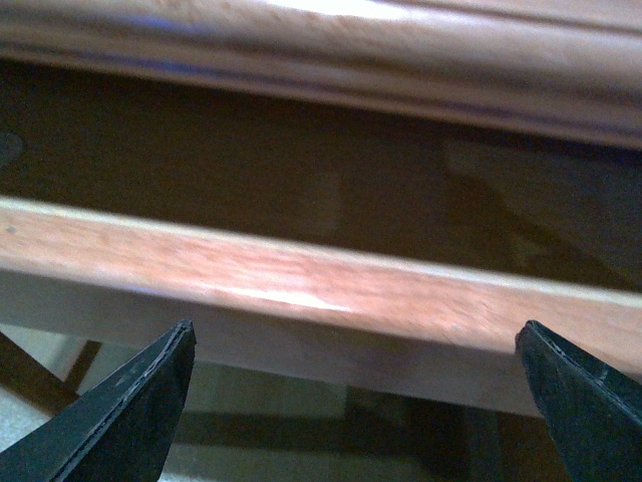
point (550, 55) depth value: 9.1 cm
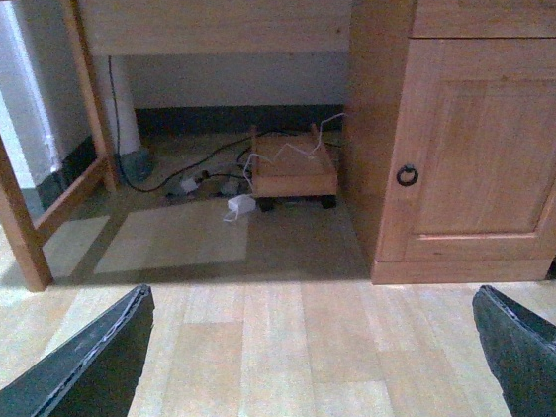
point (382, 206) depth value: 81.1 cm
